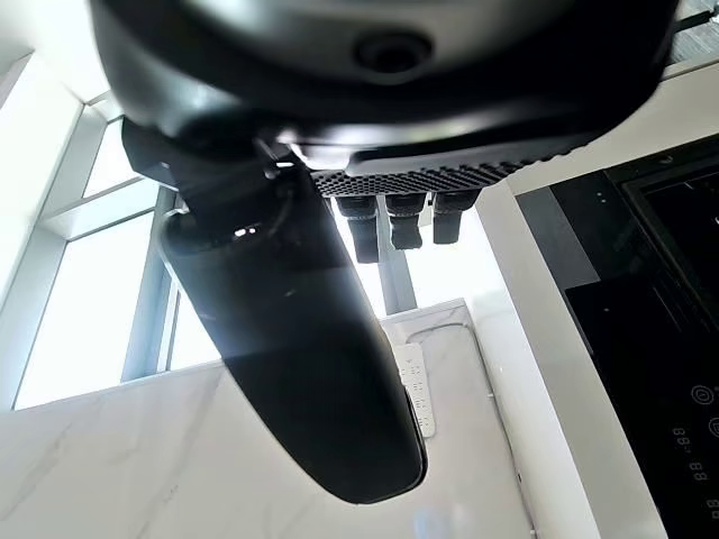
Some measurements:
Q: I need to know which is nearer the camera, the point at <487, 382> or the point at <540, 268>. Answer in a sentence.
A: It looks like the point at <540, 268> is nearer.
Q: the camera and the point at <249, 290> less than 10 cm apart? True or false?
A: True
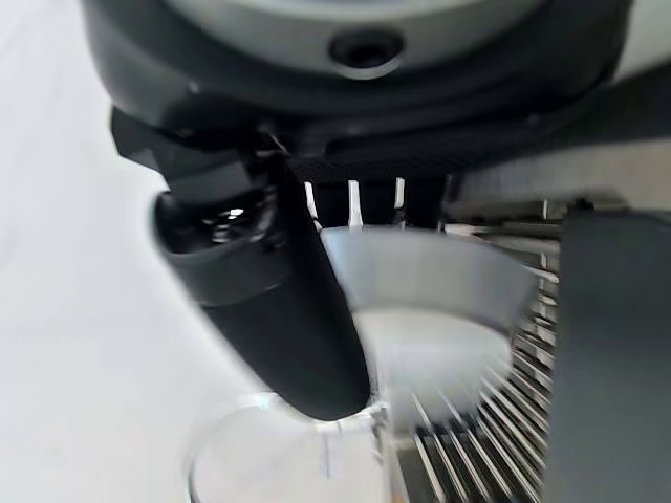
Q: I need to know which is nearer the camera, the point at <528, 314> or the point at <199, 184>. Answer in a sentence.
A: It looks like the point at <199, 184> is nearer.
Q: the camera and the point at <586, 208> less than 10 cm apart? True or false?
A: True
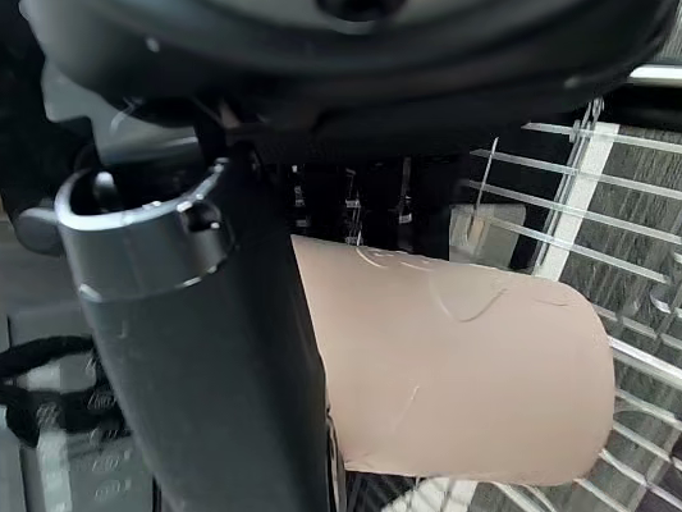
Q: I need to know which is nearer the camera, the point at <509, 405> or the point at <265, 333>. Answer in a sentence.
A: It looks like the point at <265, 333> is nearer.
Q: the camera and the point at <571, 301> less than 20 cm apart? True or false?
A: True
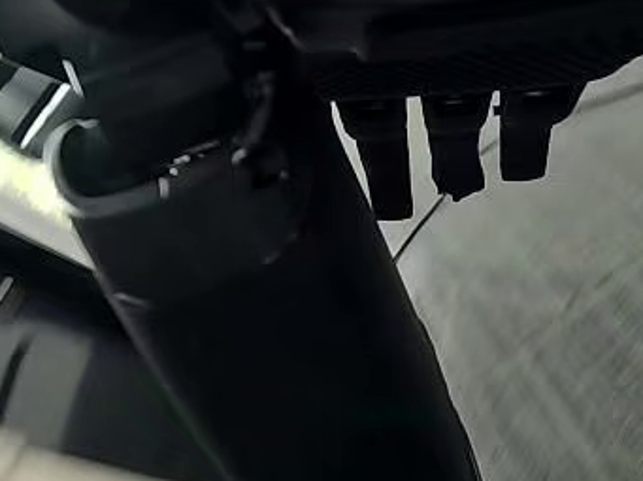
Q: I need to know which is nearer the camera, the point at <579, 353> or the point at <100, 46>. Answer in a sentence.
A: It looks like the point at <100, 46> is nearer.
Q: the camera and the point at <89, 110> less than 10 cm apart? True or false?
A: True
